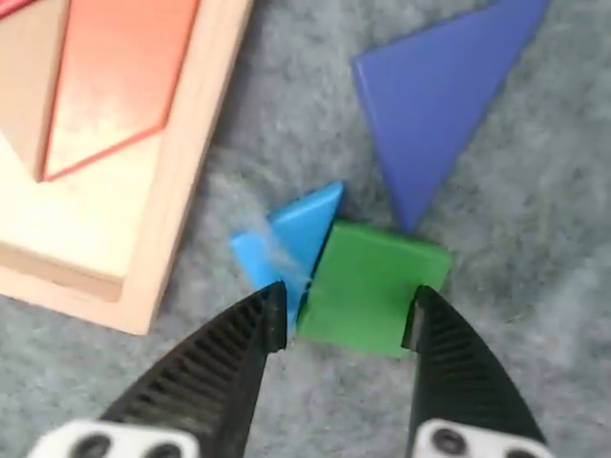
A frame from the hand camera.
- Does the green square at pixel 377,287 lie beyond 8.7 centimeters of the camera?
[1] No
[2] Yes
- 2
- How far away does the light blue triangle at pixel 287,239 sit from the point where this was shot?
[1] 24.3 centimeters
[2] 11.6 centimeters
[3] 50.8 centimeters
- 2
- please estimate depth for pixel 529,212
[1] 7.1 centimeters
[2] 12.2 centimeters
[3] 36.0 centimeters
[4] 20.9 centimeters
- 2
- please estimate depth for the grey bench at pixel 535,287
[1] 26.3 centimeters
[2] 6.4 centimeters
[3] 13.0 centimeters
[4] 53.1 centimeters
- 3
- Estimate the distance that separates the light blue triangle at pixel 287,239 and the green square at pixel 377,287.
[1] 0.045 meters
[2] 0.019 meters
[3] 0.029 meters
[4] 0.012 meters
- 3
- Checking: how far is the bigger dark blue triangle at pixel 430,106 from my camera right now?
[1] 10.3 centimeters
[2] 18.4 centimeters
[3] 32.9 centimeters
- 1
